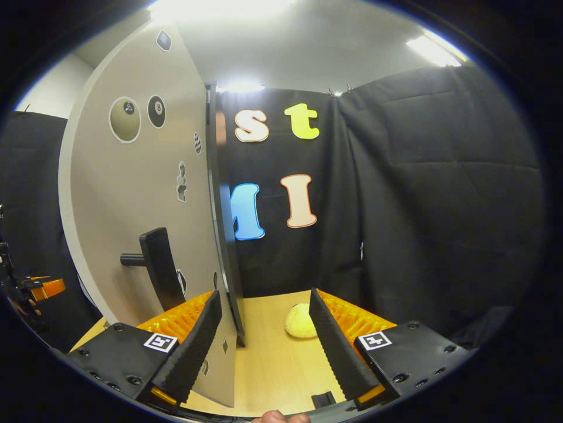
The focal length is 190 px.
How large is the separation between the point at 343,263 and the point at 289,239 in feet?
1.145

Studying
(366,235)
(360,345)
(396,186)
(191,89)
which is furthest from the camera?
(366,235)

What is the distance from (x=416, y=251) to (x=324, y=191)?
0.611m

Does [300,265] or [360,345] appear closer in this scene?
[360,345]

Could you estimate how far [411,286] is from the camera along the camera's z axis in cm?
63.8

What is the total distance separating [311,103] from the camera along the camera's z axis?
3.388ft

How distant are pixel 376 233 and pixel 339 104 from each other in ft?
3.114

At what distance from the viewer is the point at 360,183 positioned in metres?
0.934

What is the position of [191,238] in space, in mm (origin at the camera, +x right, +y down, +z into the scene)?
(-140, 47, 267)

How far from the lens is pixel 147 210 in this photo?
157mm

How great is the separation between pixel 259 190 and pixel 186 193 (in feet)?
2.219

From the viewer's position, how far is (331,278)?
40.44 inches

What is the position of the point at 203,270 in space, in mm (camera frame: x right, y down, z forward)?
(-138, 120, 299)

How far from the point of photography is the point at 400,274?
2.299 feet

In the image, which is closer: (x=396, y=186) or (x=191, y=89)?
(x=191, y=89)

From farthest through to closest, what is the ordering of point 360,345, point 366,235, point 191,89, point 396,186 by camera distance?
point 366,235
point 396,186
point 191,89
point 360,345

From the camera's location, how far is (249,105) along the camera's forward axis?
91.6 cm

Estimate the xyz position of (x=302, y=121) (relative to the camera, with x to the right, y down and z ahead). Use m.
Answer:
(0.137, -0.610, 1.012)

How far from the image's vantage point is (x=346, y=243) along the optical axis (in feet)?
3.200

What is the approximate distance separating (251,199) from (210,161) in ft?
1.778

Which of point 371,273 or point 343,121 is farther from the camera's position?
point 343,121

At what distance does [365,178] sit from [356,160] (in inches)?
5.30

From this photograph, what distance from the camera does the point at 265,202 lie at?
0.943m
